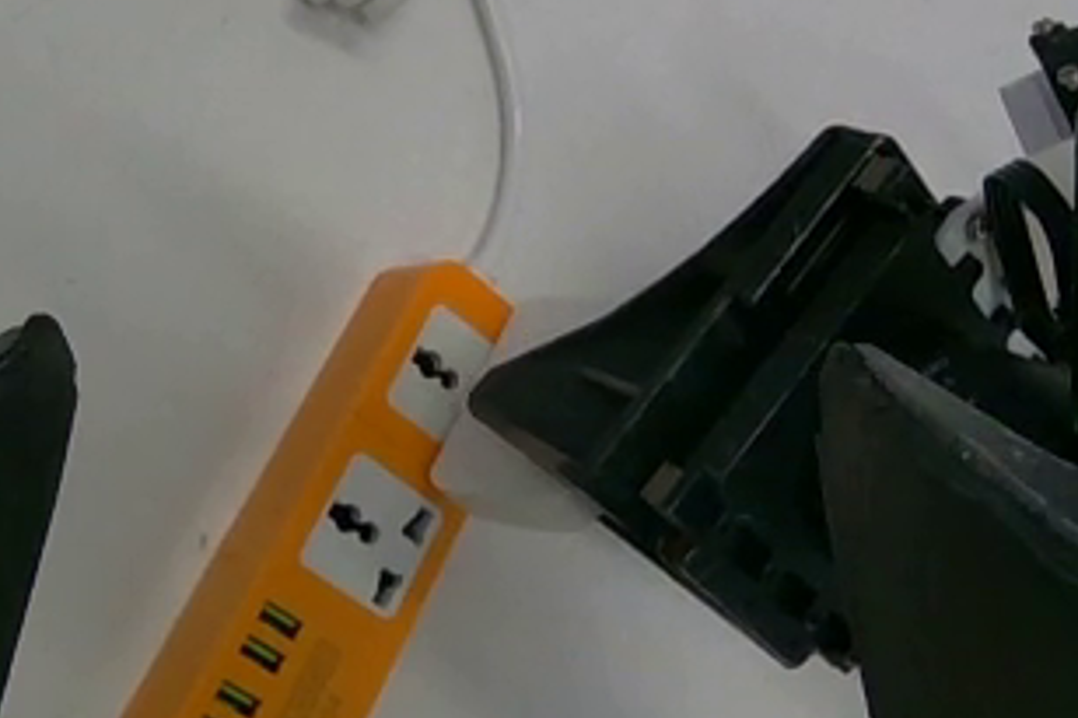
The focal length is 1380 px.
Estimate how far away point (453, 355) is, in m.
0.392
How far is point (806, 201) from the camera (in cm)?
29.4
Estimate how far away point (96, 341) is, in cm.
36.7
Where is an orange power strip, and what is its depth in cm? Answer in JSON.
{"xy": [246, 712], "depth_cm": 34.3}
